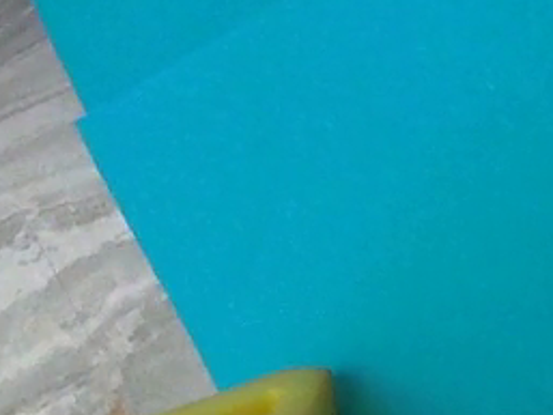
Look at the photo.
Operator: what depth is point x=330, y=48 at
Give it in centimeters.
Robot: about 9.0 cm
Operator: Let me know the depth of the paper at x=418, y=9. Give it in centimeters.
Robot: about 8.3 cm
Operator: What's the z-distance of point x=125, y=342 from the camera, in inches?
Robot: about 5.1 in
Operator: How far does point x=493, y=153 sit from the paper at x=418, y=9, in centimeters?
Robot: about 1.7 cm
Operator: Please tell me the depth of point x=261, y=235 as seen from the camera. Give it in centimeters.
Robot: about 9.9 cm
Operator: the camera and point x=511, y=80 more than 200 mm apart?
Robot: nope
